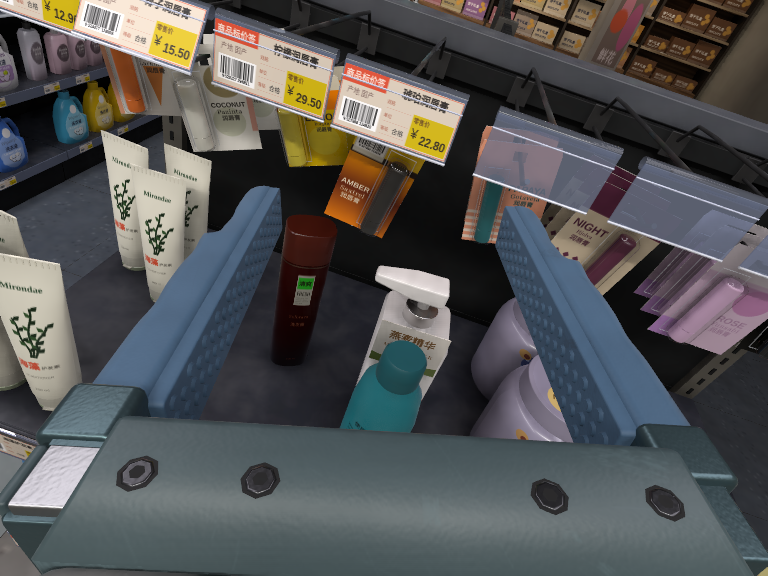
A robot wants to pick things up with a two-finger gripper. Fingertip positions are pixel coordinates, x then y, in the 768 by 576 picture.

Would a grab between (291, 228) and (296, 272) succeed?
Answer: Yes

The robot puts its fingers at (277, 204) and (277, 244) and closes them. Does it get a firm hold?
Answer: No

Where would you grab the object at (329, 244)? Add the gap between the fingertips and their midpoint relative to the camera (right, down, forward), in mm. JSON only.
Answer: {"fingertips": [[276, 244], [338, 255]], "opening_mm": 65, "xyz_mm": [-79, -40, 465]}

